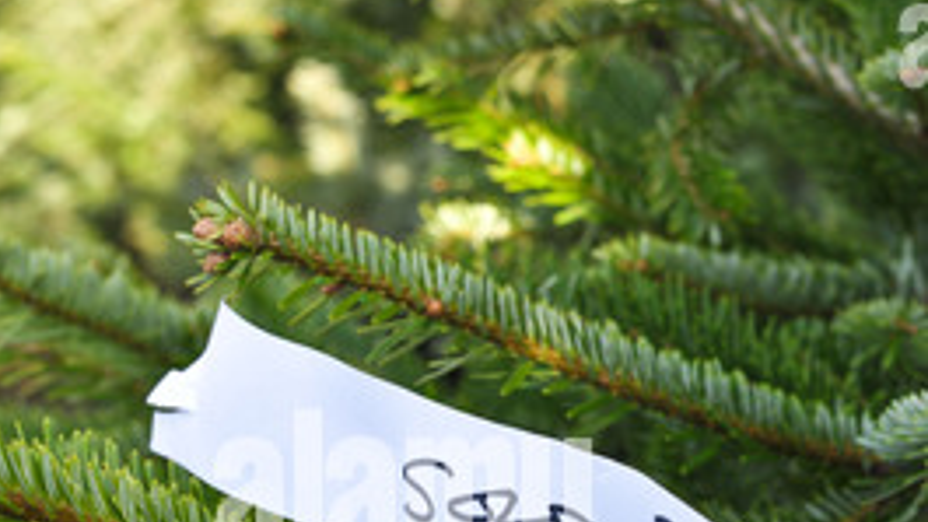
How far into the scene is the folded paper tag seen at (460, 502), counting from the camera, in millimetres? A rough figure will do. Digits only.
Answer: 443
Range to the fir branch seen at (523, 331), in millimetres? A rough figure will do. Digits only.
Answer: 491
